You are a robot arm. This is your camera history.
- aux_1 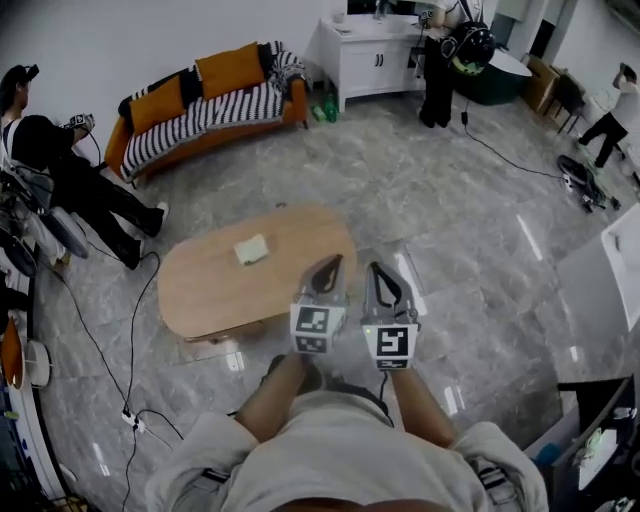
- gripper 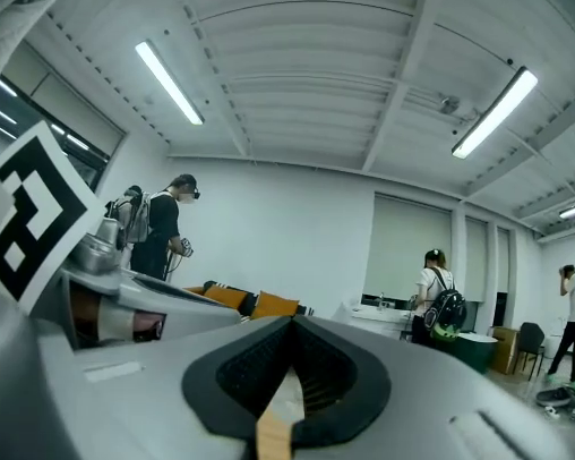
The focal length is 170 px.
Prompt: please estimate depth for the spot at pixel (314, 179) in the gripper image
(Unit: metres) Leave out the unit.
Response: 2.53

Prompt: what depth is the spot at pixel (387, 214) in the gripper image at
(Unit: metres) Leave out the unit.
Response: 2.31

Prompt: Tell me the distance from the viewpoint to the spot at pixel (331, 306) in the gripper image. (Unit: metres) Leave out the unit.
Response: 2.09

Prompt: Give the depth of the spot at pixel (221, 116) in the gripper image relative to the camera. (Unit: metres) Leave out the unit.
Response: 1.85

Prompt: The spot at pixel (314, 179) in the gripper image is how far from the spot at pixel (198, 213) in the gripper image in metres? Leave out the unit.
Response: 1.96

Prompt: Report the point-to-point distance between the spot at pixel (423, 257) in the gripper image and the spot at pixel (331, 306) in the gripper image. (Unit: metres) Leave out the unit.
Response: 1.56

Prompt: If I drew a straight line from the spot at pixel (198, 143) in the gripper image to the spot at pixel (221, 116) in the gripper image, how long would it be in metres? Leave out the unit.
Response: 1.32

